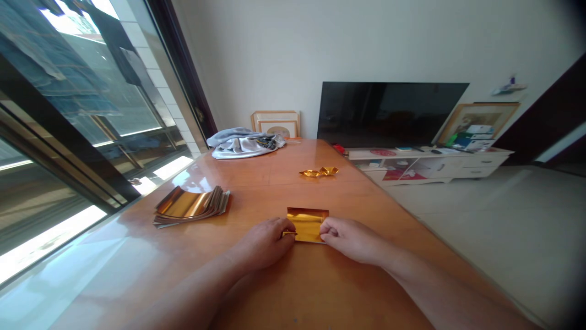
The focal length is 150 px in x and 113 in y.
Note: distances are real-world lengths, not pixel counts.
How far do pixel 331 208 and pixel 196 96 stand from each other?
1.39 m

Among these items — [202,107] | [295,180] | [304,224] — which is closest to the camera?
[304,224]

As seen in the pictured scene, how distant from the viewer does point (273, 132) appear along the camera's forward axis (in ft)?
4.93

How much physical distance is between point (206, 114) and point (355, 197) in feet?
4.52

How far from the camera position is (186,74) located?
1001mm

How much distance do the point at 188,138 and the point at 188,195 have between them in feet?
4.23

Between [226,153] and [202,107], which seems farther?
[202,107]

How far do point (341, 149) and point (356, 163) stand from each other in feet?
0.93

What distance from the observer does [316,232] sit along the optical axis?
1.133 feet

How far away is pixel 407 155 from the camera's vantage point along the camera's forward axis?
1480 mm

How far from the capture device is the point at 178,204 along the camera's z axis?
376mm

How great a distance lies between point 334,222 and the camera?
292 mm

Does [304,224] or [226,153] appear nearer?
[304,224]

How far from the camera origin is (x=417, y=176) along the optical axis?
1.73 meters

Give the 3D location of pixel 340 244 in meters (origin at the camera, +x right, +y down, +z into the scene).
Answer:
(0.079, 0.172, 0.254)

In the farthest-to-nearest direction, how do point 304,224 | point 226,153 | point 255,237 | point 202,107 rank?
1. point 202,107
2. point 226,153
3. point 304,224
4. point 255,237

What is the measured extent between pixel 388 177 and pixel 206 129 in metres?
2.05

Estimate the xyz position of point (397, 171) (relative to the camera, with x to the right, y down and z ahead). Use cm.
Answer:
(138.5, 4.0, 196.2)

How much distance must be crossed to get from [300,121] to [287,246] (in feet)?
4.83

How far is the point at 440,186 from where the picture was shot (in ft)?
6.22

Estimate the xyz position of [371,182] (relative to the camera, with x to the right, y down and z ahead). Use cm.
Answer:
(29.2, 6.7, 55.2)

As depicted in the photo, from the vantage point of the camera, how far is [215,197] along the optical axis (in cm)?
39.6

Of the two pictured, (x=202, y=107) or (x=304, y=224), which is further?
(x=202, y=107)
